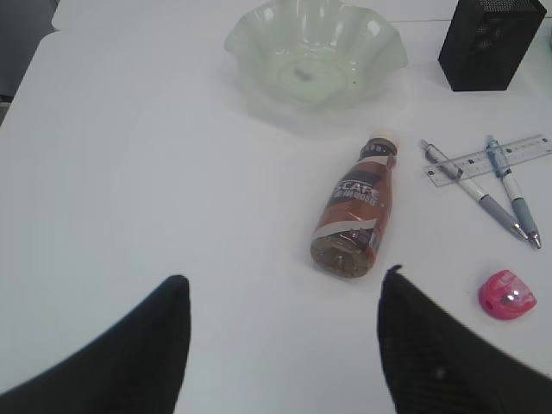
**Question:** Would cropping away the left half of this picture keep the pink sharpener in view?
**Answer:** Yes

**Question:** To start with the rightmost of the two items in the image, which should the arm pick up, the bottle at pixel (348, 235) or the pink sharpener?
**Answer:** The pink sharpener

